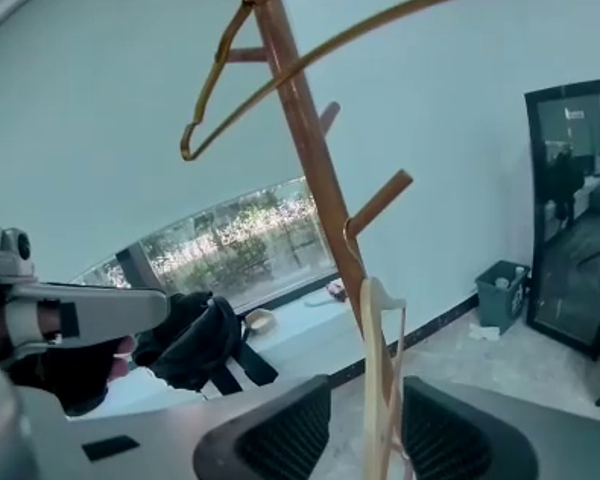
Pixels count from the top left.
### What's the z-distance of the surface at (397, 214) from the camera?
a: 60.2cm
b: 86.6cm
b

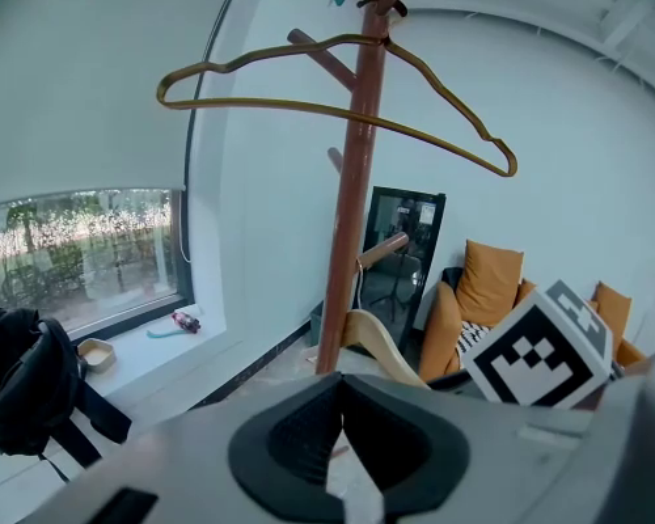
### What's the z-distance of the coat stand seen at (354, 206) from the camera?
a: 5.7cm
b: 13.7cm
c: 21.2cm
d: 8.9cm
c

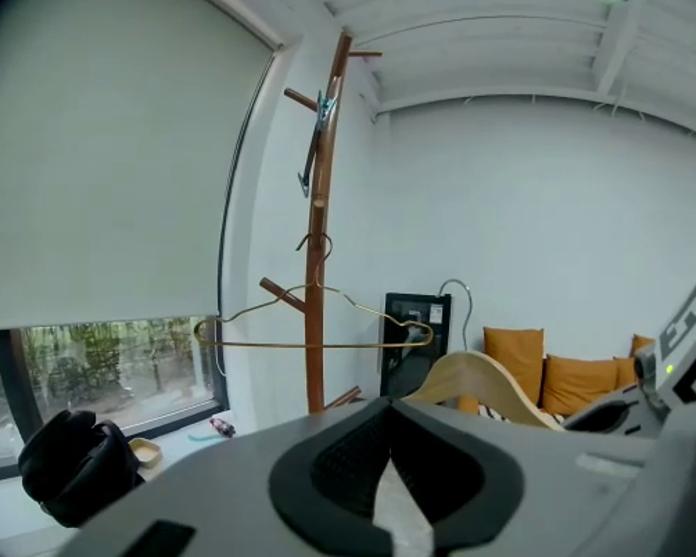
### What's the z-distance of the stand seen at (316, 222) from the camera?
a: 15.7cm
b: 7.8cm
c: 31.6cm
c

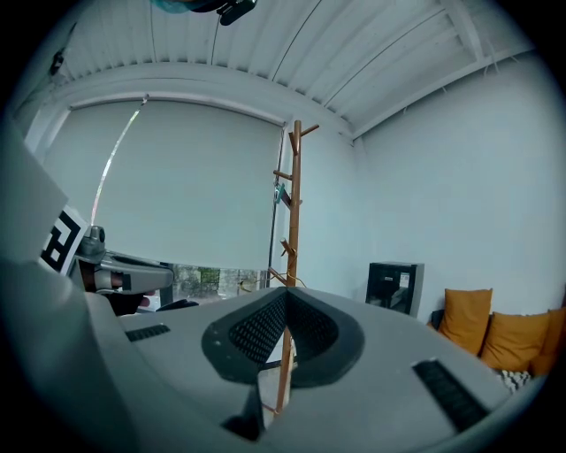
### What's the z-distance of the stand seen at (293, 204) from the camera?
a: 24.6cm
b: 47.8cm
b

